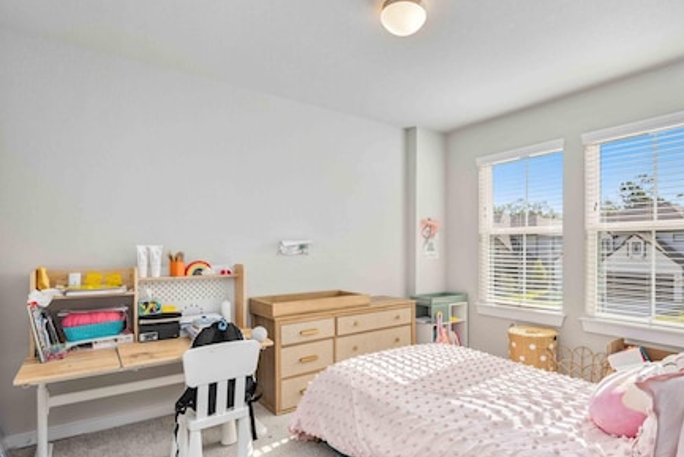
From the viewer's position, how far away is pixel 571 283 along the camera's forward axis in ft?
11.5

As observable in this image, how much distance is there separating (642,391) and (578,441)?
31cm

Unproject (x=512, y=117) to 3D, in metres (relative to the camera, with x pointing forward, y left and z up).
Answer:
(4.10, -1.73, 1.10)

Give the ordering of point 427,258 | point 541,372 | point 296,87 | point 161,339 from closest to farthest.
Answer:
1. point 541,372
2. point 161,339
3. point 296,87
4. point 427,258

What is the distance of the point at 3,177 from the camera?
2892 mm

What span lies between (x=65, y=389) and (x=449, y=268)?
365 cm

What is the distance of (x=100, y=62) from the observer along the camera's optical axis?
10.6 ft

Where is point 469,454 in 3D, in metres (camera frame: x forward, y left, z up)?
(1.52, -0.51, -0.88)

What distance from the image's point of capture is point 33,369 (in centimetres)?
239

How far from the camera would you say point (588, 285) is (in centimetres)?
339

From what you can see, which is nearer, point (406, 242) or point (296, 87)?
point (296, 87)

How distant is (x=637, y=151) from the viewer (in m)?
3.16

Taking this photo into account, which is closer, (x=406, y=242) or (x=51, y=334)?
(x=51, y=334)

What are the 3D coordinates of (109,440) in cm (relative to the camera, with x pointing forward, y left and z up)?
(284, 150, -140)

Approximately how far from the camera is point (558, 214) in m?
3.71

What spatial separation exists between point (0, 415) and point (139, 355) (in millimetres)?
997

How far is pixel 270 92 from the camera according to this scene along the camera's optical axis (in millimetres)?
3802

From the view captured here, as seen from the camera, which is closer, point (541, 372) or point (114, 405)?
point (541, 372)

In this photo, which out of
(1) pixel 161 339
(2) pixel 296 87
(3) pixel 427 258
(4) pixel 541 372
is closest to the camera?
(4) pixel 541 372

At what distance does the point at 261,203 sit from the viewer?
377 cm

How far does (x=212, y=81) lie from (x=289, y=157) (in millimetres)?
842

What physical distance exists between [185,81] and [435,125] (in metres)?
2.47

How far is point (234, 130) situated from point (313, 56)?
0.99m
